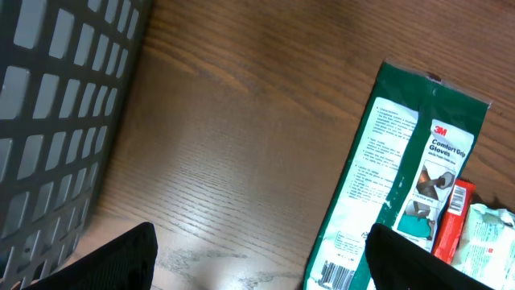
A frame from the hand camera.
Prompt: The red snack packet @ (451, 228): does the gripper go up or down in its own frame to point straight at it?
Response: down

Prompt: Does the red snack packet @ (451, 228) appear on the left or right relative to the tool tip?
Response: right

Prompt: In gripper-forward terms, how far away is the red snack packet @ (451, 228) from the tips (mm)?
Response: 159

